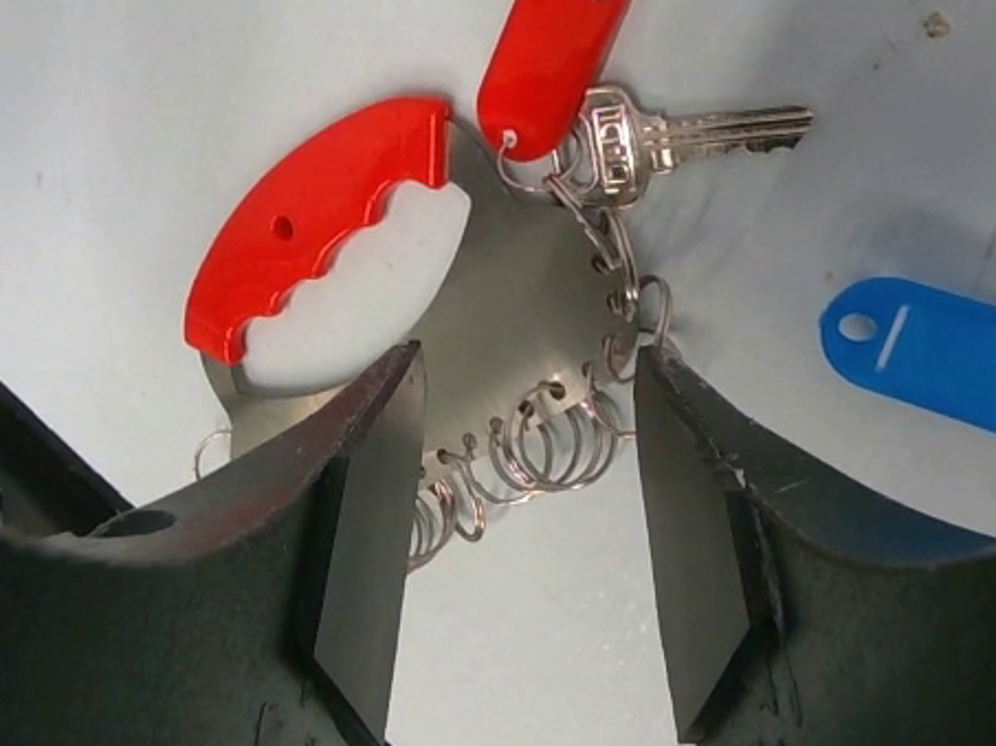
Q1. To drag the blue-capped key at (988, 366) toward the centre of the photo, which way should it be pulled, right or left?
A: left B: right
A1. A: left

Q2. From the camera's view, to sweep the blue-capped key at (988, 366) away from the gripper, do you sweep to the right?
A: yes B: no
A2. A: yes

